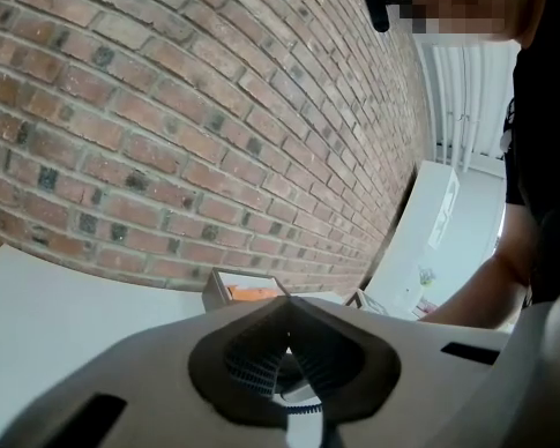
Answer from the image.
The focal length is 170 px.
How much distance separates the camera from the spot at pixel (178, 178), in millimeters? 326
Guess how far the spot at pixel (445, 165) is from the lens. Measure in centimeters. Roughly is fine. 103
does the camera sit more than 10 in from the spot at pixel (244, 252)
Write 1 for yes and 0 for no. 1
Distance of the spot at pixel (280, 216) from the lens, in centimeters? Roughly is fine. 53
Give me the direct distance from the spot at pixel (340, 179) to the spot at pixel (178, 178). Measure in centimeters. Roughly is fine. 56
